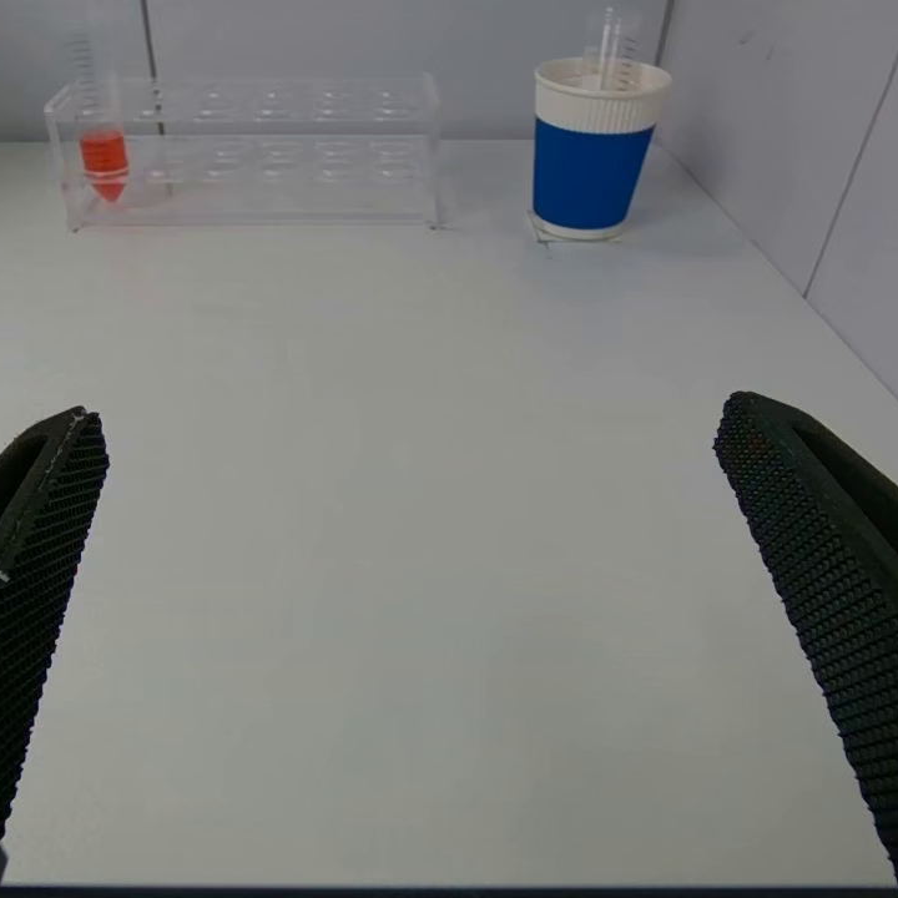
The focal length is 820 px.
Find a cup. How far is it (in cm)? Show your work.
Position in the image: (595, 122)
Endpoints: (593, 239), (602, 89)
Size in the image = sqrt((602 - 593)**2 + (239 - 89)**2) = 150 px
Real size ~ 8.7 cm
Distance = focal length * real size / size in the image = 820 * 8.7 / 150 = 47.6 cm
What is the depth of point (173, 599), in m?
0.280
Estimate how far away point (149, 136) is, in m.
0.662
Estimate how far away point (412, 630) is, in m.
0.270
